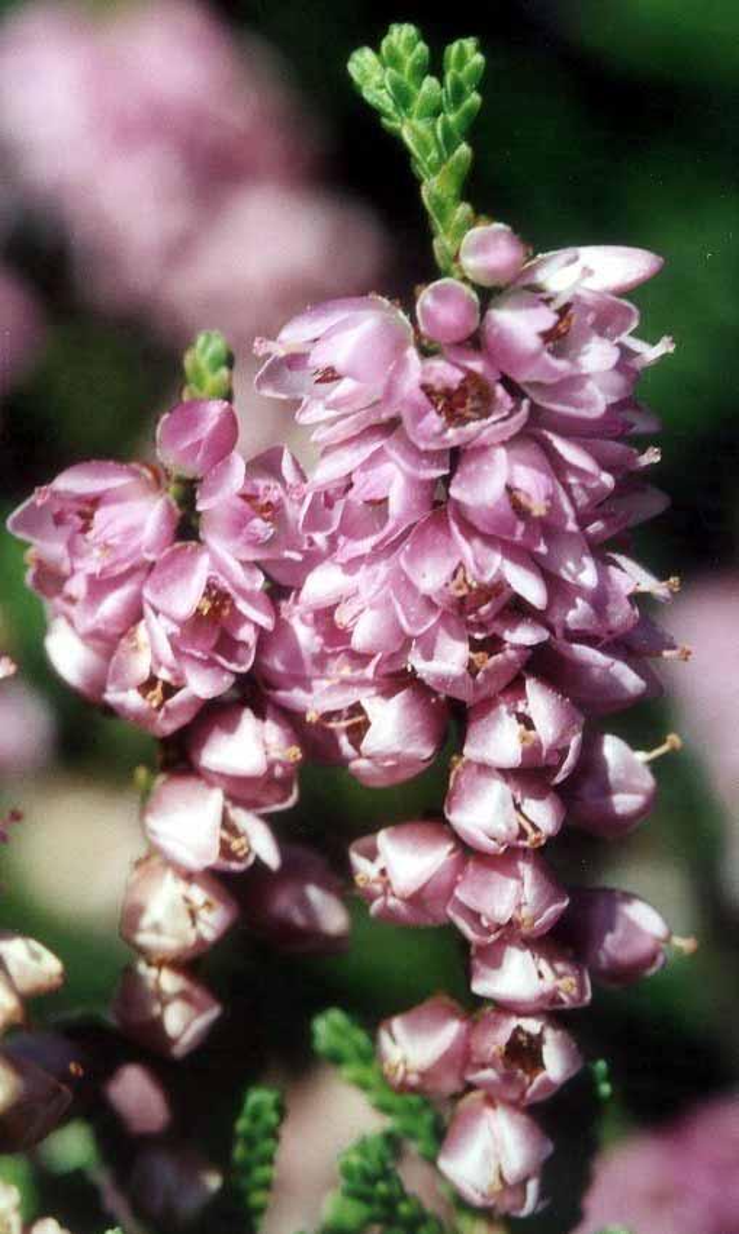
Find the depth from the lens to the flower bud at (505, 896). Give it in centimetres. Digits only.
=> 8.7
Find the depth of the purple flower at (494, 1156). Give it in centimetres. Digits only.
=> 9.2
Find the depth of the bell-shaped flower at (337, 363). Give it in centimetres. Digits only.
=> 8.4
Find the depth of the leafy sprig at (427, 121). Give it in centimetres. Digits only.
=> 8.6
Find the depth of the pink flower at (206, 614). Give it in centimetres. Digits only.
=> 8.9
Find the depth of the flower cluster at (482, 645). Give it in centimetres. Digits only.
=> 8.6
